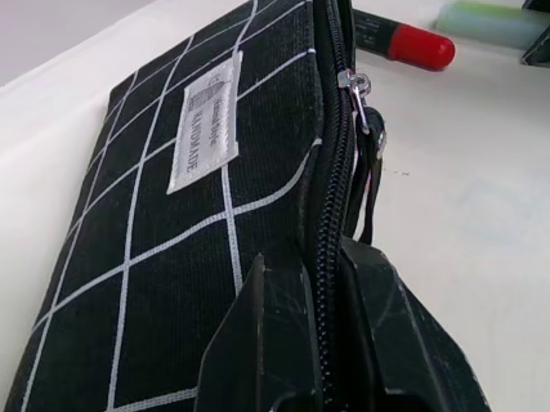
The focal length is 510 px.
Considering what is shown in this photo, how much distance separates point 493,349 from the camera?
171 mm

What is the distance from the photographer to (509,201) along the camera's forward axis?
0.22m

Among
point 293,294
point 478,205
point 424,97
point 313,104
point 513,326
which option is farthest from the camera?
point 424,97

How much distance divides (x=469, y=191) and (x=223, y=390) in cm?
19.3

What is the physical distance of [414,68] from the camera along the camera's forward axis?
0.30 meters

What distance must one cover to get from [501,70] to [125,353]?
0.870ft

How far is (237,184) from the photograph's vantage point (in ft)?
0.43

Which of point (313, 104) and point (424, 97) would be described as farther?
point (424, 97)

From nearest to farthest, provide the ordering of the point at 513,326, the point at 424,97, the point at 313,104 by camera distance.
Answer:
1. the point at 313,104
2. the point at 513,326
3. the point at 424,97

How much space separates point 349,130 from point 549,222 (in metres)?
0.14

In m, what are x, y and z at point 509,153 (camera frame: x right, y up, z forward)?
(0.112, 0.025, 0.244)

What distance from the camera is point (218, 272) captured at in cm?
11.6

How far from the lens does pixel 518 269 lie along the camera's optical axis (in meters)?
0.19

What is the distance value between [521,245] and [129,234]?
0.496 feet

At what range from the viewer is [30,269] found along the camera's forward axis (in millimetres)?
209

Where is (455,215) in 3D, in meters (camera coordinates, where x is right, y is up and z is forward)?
(0.077, -0.004, 0.216)

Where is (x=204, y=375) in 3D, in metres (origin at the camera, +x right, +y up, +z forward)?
(-0.009, -0.022, 0.064)

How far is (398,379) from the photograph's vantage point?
60mm

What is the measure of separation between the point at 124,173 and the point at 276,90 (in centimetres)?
7.3

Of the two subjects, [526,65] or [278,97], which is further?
[526,65]

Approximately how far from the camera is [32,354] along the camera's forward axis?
0.509 feet

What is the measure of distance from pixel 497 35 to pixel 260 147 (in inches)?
9.13

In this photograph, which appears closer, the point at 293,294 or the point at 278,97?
the point at 293,294
